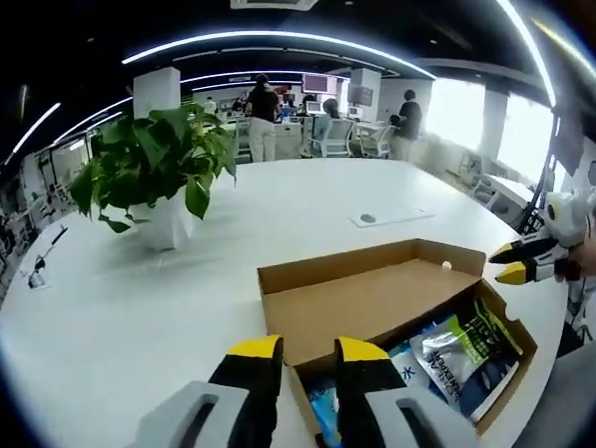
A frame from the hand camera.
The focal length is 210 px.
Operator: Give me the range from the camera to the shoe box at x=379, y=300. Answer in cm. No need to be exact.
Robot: Approximately 23 cm
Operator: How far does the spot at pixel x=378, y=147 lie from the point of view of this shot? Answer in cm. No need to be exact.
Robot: Approximately 283 cm
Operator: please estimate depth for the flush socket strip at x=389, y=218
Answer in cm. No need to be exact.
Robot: Approximately 52 cm
